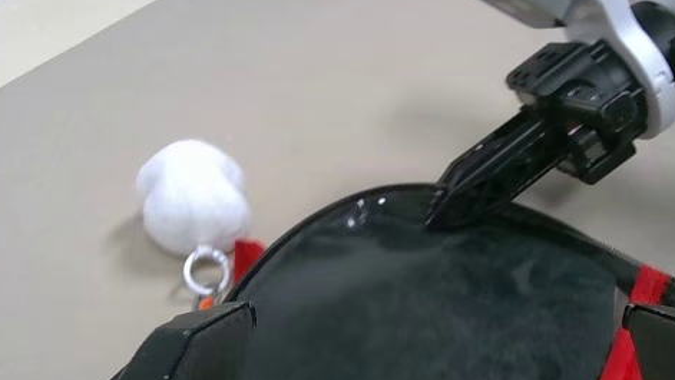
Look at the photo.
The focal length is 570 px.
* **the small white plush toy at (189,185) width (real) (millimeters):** 47
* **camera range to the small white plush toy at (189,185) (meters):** 0.266
